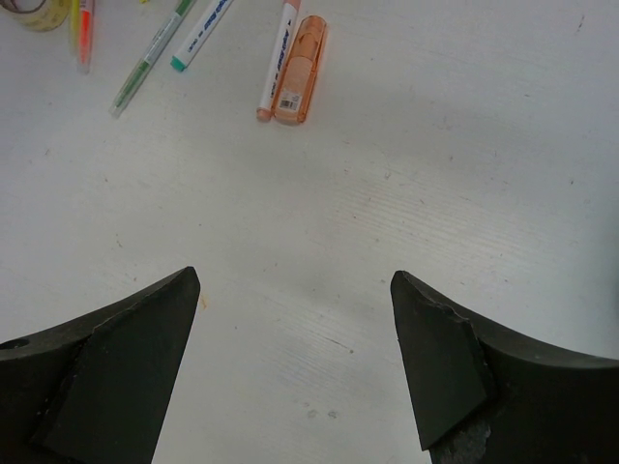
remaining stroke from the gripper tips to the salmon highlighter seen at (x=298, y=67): 20.1 centimeters
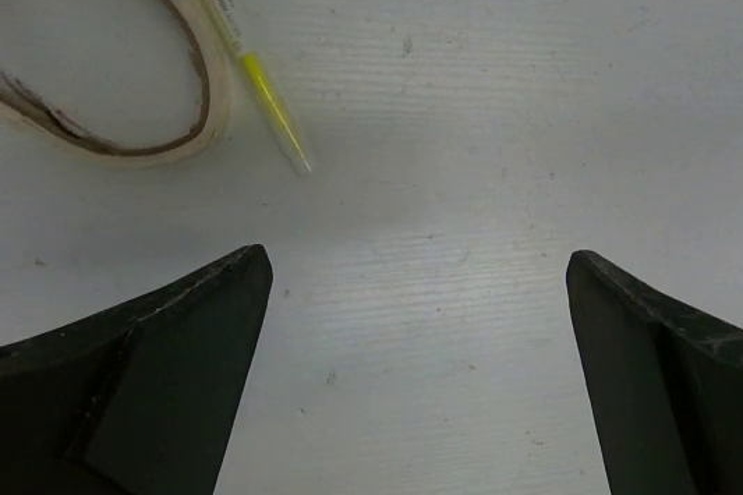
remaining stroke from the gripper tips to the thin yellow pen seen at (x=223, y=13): 10.6 centimeters
